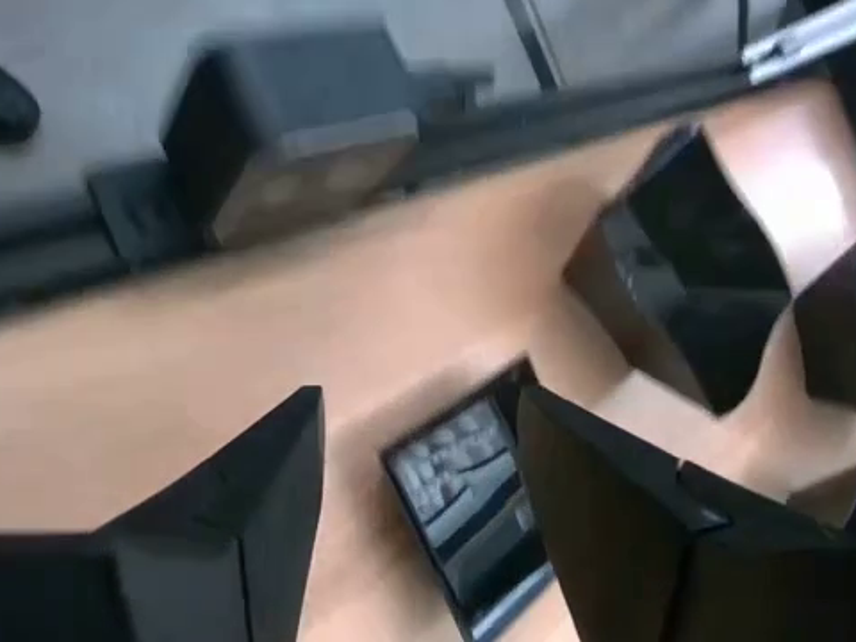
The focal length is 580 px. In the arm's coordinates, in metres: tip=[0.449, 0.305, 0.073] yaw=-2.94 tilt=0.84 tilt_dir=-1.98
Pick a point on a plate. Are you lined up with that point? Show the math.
Plate: pixel (464, 500)
Where the gripper would land, going straight down: (282, 442)
Offset right in the image ≈ 0.057 m
Offset up in the image ≈ -0.015 m
Image right, in the arm's axes = (cos(yaw), sin(yaw)) = (cos(-2.94), sin(-2.94)) = (-0.980, -0.200)
Image up, in the arm's axes = (-sin(yaw), cos(yaw)) = (0.200, -0.980)
Move = offset right × image right + offset up × image up = 0.057 × (-0.980, -0.200) + (-0.015) × (0.200, -0.980) = (-0.059, 0.003) m
Goal = tip + move = (0.449, 0.305) + (-0.059, 0.003) = (0.390, 0.308) m
Distance to move = √((-0.059)² + 0.003²) = 0.059 m
Lined up (within 0.02 m)? 0.059 ≥ 0.02, so no
